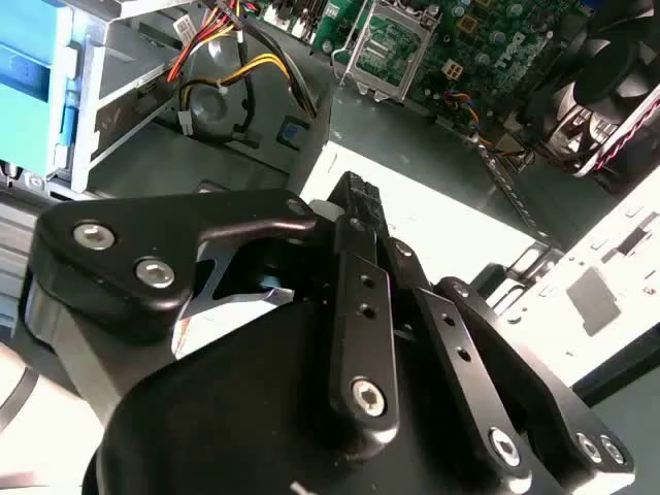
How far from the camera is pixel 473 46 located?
29.5cm

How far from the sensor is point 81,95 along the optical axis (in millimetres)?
181

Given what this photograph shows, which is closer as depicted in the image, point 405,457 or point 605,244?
point 405,457

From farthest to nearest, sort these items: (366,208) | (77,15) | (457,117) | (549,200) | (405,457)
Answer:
(457,117), (549,200), (77,15), (366,208), (405,457)

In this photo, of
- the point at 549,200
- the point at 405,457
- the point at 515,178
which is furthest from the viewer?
the point at 515,178

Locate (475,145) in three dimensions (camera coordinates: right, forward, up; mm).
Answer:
(122, 337, 83)

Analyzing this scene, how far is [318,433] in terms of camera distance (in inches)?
2.55

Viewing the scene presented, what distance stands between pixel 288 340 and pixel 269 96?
292 millimetres

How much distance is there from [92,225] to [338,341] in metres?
0.052

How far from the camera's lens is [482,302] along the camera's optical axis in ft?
0.408

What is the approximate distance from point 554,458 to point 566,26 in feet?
0.985

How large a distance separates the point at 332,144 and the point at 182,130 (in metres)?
0.196

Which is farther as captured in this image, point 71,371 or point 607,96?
point 607,96

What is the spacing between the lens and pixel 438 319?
0.096 m

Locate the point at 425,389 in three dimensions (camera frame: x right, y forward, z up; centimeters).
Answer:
(2.0, 8.5, -3.0)

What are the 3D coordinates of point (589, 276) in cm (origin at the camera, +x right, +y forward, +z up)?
(20.6, 31.9, -2.5)

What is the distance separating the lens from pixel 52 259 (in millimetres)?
69

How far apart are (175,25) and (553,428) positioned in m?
0.305

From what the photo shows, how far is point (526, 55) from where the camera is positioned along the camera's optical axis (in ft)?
0.971

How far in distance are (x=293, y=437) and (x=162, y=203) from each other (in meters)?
0.059

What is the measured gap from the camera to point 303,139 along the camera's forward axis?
1.151 ft

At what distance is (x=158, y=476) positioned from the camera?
0.050 m

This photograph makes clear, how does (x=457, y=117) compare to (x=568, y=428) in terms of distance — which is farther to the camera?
(x=457, y=117)
